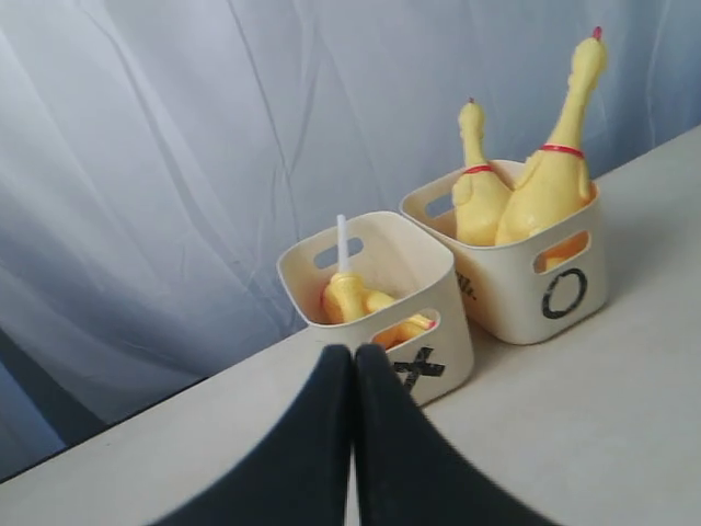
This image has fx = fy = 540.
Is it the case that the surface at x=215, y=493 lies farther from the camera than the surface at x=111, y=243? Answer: no
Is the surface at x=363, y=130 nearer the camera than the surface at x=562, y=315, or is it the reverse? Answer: the surface at x=562, y=315
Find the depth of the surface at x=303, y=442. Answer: around 7.8 cm
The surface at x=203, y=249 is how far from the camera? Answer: around 89.5 cm
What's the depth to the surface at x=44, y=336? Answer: around 96.1 cm
